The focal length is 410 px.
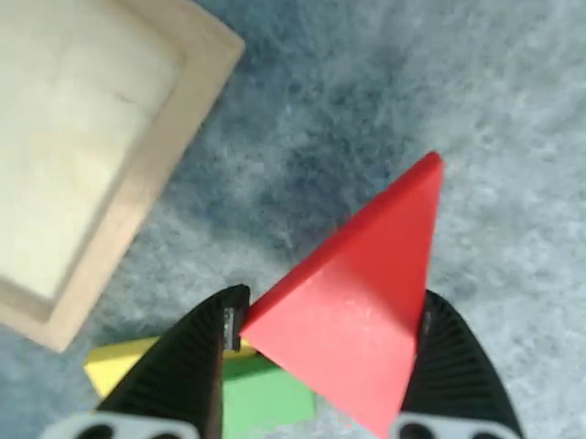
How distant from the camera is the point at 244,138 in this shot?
0.117 m

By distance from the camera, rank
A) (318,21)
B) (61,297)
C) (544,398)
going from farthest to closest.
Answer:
(544,398) > (61,297) > (318,21)

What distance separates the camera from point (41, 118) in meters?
0.113

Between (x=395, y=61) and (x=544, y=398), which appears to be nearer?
(x=395, y=61)

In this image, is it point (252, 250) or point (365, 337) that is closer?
point (365, 337)

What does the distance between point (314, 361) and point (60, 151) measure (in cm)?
9.2

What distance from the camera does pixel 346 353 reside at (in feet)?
0.363

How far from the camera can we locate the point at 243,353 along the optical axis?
0.465ft

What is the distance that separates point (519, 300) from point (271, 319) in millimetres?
84

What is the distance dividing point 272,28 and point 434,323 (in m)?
0.084

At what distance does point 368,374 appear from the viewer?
0.372 ft

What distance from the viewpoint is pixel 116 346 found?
0.147 m

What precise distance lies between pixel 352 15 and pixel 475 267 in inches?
3.30

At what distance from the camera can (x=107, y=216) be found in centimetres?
11.8

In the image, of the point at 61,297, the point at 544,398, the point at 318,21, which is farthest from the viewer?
the point at 544,398

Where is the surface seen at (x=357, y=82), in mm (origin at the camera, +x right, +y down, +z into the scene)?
(14, -36, 109)

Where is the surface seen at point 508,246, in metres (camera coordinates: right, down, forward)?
(0.063, 0.008, 0.128)

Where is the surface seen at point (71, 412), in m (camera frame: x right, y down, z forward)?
(-0.093, 0.077, 0.165)

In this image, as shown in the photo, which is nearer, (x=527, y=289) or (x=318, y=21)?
(x=318, y=21)

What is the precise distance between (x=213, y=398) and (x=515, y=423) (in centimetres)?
5.7

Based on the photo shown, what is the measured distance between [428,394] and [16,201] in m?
0.125

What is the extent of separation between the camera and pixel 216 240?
0.131 m

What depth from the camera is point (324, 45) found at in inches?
4.15
